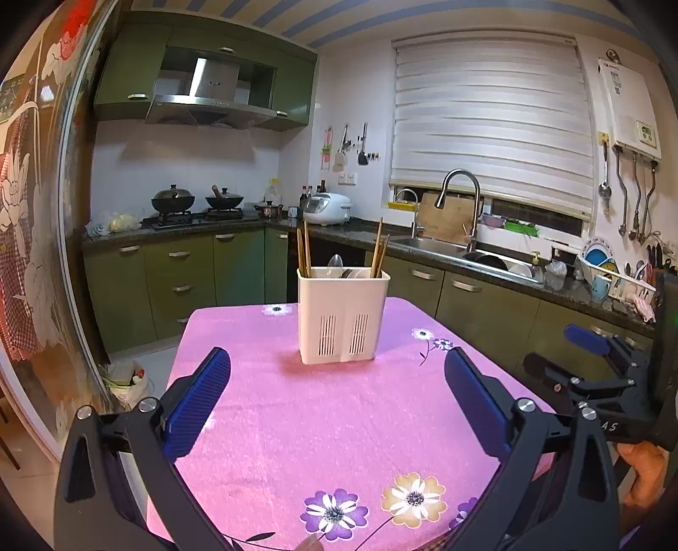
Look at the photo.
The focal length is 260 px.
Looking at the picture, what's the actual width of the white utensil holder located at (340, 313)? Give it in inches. 5.4 inches.
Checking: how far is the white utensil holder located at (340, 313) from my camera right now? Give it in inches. 16.1 inches.
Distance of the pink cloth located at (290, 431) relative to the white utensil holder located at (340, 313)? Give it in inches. 7.7 inches.
